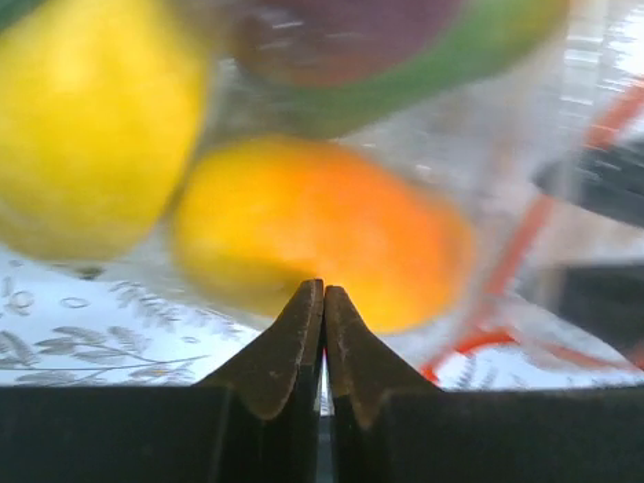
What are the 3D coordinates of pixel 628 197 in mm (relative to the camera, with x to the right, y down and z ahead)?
(102, -15, 176)

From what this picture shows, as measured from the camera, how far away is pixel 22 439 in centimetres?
3.2

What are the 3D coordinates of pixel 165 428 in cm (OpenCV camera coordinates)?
(-0.9, 1.1, 3.2)

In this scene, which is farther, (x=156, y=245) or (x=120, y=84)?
(x=156, y=245)

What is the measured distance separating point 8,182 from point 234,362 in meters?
0.088

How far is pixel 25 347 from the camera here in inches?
7.54

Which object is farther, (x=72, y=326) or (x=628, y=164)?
(x=72, y=326)

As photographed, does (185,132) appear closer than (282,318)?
No

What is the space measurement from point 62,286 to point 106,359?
3.6 cm

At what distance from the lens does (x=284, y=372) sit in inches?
3.36

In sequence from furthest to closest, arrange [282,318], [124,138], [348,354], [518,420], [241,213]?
1. [241,213]
2. [124,138]
3. [282,318]
4. [348,354]
5. [518,420]

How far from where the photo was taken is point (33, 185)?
0.451ft

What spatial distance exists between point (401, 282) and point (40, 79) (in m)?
0.117

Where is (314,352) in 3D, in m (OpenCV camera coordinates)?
(-0.001, 0.019, 0.095)

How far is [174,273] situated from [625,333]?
144mm

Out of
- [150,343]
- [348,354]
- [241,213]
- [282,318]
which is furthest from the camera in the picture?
[150,343]

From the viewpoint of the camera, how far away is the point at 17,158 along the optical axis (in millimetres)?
133

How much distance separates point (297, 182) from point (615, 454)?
0.143 meters

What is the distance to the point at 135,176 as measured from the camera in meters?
0.144

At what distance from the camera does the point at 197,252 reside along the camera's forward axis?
171 mm

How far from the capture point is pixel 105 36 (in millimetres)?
126

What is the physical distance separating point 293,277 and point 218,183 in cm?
3.7

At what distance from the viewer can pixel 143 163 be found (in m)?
0.143
